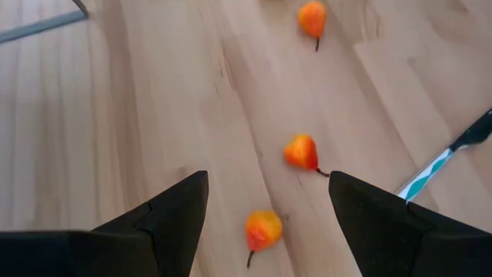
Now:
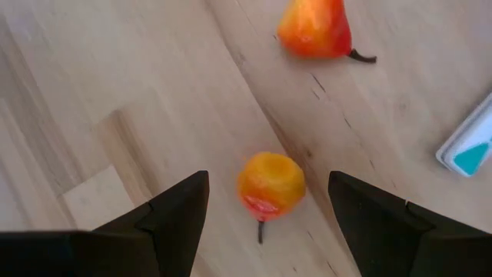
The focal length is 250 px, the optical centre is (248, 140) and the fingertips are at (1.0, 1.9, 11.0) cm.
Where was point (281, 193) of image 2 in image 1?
[269, 231]
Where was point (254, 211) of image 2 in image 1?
[251, 242]
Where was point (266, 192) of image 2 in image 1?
[262, 228]
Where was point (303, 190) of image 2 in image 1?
[280, 235]
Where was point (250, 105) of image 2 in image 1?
[260, 183]
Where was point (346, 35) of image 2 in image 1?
[315, 160]
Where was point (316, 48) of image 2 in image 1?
[300, 162]
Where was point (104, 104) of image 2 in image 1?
[177, 159]
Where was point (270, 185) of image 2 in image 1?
[264, 224]
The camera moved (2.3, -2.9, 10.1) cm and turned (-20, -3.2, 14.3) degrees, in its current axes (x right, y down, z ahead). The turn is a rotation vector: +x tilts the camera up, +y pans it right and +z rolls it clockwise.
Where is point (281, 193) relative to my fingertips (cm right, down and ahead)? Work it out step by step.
Match in image 1: (269, 231)
Lens distortion: small
Corrected for the turn = (269, 231) rotated by (20, 3.2, -14.3) degrees = (292, 132)
Shift in y = 132 - 193 = -61 px
Pixels from centre = 132 - 140 = -8 px
Depth = (focal length · move down - pixels from centre · move ahead) / shift = (250 · (-2.9) - (-8) · 10.1) / (-61) = (-725 - (-80.8)) / (-61) = -644.2 / (-61) = 10.6 cm
Right of the camera = (x - centre x) · depth / focal length = (281 - 248) · 10.6 / 250 = 1.4 cm
Down from the camera = (y - centre y) · depth / focal length = (193 - 140) · 10.6 / 250 = 2.2 cm
From the fingertips = (right, down, depth) - fingertips = (1.4, 2.2, 10.6) - (1.0, 1.9, 11.0) = (0.4, 0.3, -0.4) cm
Is that point where the fingertips would close? yes
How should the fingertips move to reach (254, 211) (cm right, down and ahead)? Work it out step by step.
Match in image 1: (251, 242)
Lens distortion: small
Corrected for the turn = (251, 242) rotated by (20, 3.2, -14.3) degrees = (277, 145)
Shift in y = 145 - 211 = -66 px
Pixels from centre = 145 - 140 = 5 px
Depth = (focal length · move down - pixels from centre · move ahead) / shift = (250 · (-2.9) - 5 · 10.1) / (-66) = (-725 - 50.5) / (-66) = -775.5 / (-66) = 11.8 cm
Right of the camera = (x - centre x) · depth / focal length = (254 - 248) · 11.8 / 250 = 0.3 cm
Down from the camera = (y - centre y) · depth / focal length = (211 - 140) · 11.8 / 250 = 3.4 cm
From the fingertips = (right, down, depth) - fingertips = (0.3, 3.4, 11.8) - (1.0, 1.9, 11.0) = (-0.7, 1.5, 0.8) cm
Is that point where the fingertips would close? maybe
